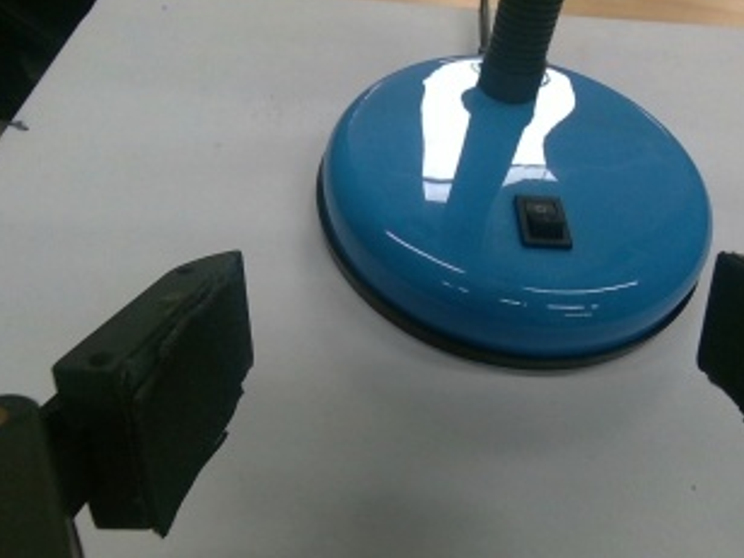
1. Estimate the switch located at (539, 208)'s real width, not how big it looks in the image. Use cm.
1.4 cm
